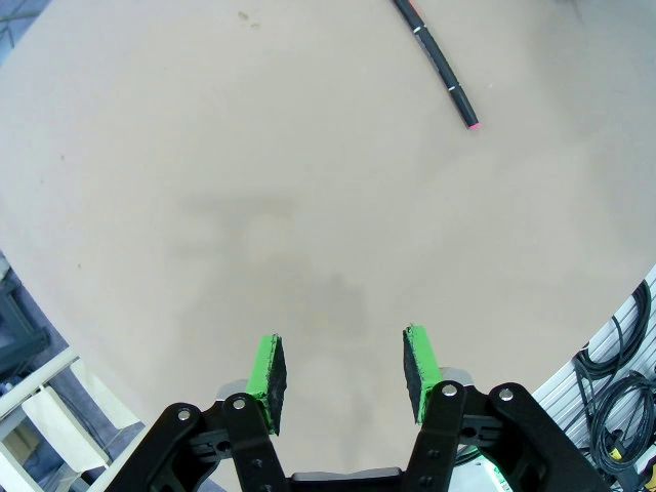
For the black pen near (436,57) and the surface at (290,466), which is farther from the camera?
The surface at (290,466)
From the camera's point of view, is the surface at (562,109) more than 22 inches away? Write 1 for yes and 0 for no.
0
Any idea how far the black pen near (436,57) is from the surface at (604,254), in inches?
9.5 inches
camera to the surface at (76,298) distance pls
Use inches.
11.1 inches
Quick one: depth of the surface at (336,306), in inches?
11.4 inches
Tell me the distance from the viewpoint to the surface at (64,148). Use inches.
9.9 inches
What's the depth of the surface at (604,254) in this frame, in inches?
11.3 inches
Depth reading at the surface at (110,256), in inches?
10.8 inches
